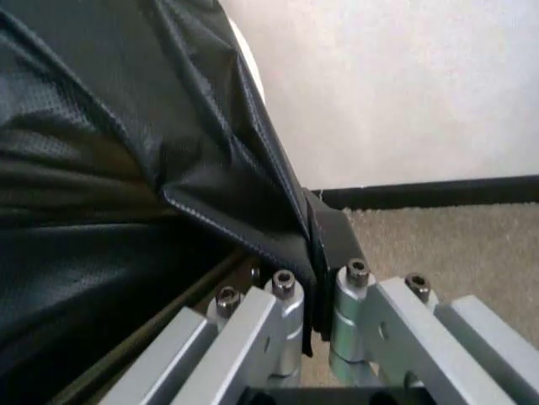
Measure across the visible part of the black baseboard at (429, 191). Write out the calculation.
Real size ≈ 4.2 cm
Edges: (429, 182), (431, 206)
Size in the image = √((431 - 429)² + (206 - 182)²) = 24 px
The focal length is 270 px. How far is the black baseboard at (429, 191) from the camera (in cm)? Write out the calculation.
Depth = focal length · real size / size in the image = 270 · 4.2 / 24 = 47.2 cm
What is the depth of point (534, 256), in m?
0.44
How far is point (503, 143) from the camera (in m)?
0.41
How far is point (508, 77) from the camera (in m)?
0.34
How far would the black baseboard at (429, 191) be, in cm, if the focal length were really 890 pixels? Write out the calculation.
Depth = focal length · real size / size in the image = 890 · 4.2 / 24 = 155.8 cm
